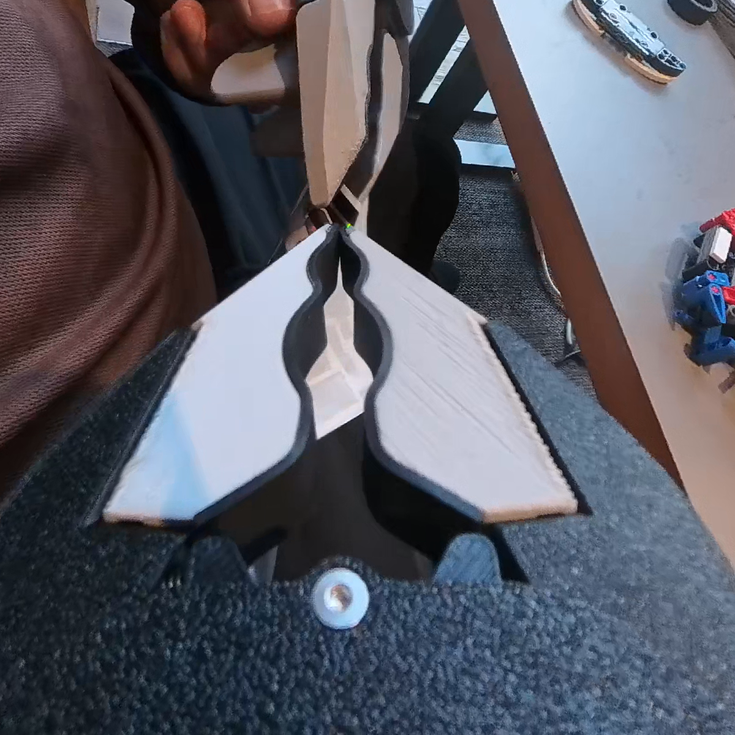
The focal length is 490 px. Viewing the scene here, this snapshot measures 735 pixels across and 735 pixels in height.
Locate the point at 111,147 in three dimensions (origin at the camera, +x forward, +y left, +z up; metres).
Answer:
(0.157, 0.090, 0.077)

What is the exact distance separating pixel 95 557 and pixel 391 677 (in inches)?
1.44

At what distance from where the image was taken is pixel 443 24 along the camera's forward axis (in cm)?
95.5

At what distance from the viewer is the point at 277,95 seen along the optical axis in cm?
15.1

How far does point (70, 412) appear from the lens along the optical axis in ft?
0.460

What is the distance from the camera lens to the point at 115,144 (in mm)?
161

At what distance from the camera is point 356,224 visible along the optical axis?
155mm

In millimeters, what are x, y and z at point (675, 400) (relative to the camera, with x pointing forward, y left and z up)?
(267, -156, -13)

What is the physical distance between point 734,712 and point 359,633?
0.036 meters

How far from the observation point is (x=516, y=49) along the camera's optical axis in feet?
1.026

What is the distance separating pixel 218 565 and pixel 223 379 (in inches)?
1.26

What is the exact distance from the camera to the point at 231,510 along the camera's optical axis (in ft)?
0.222

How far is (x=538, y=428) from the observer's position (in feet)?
0.262

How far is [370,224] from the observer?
406mm

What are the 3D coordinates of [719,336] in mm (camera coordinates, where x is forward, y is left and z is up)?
(279, -191, 20)
